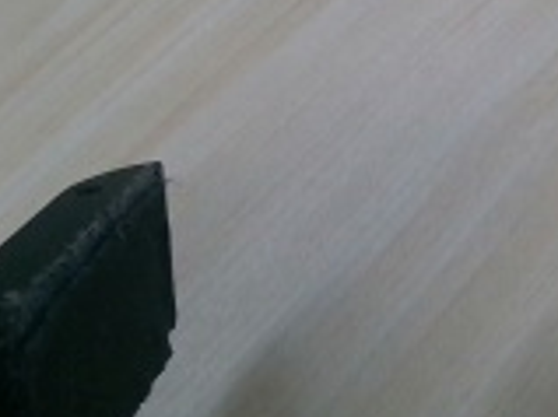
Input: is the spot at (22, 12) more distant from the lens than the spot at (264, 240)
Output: Yes.
